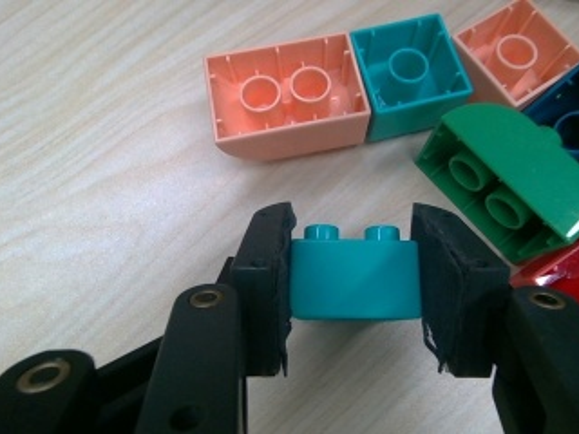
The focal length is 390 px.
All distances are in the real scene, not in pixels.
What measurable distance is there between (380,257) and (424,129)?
0.065 metres

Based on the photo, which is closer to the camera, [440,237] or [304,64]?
[440,237]

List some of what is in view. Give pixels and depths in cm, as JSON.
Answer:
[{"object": "loose toy bricks", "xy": [514, 181], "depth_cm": 10.0}]

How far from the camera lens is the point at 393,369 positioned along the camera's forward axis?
0.119 meters

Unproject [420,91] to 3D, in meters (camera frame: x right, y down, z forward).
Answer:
(0.045, -0.043, 0.130)

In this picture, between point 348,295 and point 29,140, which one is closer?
point 348,295

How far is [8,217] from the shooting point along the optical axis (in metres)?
0.143

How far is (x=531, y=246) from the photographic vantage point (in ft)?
0.372

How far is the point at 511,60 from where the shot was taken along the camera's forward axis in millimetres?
128

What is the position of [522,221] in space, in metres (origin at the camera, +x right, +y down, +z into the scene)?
(0.066, 0.001, 0.107)

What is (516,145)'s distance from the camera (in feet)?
0.339

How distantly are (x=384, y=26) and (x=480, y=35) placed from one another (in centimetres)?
3.3

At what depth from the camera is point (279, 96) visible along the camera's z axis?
0.403 feet

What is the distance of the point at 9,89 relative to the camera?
0.517 feet

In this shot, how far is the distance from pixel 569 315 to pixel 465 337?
18 millimetres

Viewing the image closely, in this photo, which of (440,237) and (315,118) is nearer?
(440,237)

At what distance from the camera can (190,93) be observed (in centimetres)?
15.2
